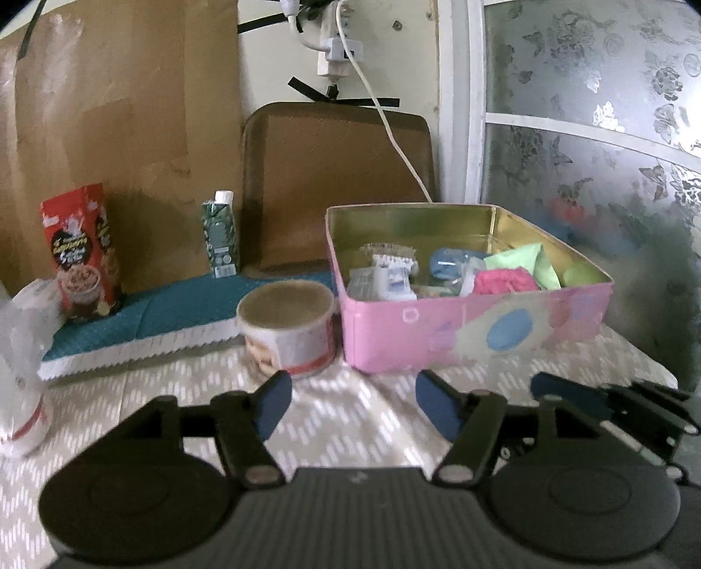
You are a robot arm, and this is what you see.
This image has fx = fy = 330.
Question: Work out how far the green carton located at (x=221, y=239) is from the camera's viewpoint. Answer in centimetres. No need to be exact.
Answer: Roughly 44 centimetres from the viewpoint.

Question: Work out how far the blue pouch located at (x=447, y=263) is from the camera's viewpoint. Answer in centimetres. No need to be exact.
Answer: Roughly 39 centimetres from the viewpoint.

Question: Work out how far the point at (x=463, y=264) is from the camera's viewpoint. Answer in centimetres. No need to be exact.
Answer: Roughly 35 centimetres from the viewpoint.

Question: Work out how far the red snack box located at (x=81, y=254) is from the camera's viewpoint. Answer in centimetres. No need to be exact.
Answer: Roughly 31 centimetres from the viewpoint.

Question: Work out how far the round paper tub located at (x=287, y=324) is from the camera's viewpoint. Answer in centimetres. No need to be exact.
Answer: Roughly 24 centimetres from the viewpoint.

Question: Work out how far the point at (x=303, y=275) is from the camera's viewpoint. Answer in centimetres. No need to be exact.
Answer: Roughly 44 centimetres from the viewpoint.

